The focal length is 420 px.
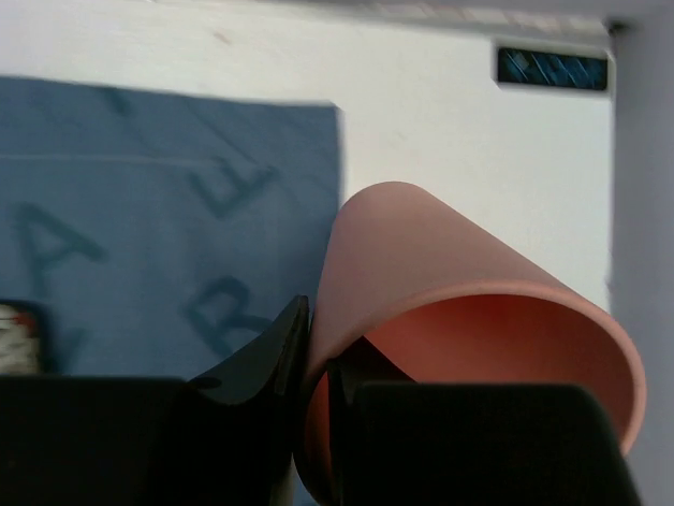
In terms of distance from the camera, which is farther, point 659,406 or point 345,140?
point 659,406

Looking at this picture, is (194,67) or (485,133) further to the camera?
(485,133)

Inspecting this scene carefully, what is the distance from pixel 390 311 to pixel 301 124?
0.779ft

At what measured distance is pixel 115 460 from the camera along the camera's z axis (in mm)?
30

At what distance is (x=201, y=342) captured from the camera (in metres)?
0.290

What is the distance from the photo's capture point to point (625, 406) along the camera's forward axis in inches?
4.11

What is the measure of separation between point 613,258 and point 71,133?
1.454ft

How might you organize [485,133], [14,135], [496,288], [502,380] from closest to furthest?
[496,288] → [502,380] → [14,135] → [485,133]

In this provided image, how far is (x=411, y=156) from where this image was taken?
0.325 metres

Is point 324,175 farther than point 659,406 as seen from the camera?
No

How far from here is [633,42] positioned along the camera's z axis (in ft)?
1.209

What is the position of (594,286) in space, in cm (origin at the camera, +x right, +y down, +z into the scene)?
(22.8, 3.0, 37.0)

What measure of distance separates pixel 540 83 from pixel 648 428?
1.036ft

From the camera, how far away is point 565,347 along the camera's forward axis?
0.126m

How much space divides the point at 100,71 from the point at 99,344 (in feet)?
0.593

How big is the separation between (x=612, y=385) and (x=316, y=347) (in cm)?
7.9

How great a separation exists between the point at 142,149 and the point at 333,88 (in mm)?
141

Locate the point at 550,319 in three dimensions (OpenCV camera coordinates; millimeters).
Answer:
(67, 21, 132)

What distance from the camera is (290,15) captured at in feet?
0.993

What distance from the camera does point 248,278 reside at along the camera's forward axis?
296mm

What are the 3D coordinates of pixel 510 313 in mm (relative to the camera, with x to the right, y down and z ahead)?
(62, 21, 149)

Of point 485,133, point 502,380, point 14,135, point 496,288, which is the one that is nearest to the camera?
point 496,288

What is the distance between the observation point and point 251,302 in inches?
11.69
